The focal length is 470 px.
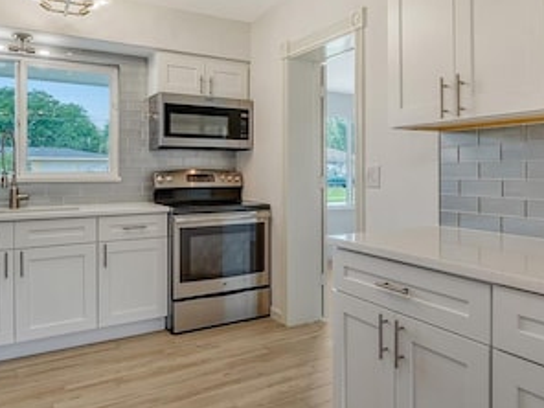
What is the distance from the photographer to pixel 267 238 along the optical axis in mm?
3869

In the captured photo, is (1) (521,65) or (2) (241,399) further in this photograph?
(2) (241,399)

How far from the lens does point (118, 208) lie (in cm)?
370

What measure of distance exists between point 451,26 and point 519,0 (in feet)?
1.00

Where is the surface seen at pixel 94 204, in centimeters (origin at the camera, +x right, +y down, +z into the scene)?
(-134, -1, 398)

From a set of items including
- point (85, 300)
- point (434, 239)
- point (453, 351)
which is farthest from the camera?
point (85, 300)

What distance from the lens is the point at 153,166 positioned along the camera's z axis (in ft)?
13.7

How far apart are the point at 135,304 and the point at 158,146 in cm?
118

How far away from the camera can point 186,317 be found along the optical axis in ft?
12.1

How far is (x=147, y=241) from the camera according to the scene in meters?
3.69

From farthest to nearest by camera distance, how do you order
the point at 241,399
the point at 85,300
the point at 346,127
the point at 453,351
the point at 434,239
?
the point at 346,127 → the point at 85,300 → the point at 241,399 → the point at 434,239 → the point at 453,351

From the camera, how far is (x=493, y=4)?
1.57 metres

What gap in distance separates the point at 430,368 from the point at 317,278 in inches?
89.9

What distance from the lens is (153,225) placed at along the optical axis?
3.70 meters

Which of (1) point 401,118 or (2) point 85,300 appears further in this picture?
(2) point 85,300

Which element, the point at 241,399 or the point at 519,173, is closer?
the point at 519,173

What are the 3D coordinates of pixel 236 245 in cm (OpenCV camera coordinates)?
(-25, 30, 379)

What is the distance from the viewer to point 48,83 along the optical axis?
3.91 meters

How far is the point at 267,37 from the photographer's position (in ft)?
12.6

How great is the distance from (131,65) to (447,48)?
3.01 metres

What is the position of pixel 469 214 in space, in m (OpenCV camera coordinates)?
(0.91, 0.05, 2.07)

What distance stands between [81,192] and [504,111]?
3.32 metres

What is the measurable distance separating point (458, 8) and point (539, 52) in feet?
1.36
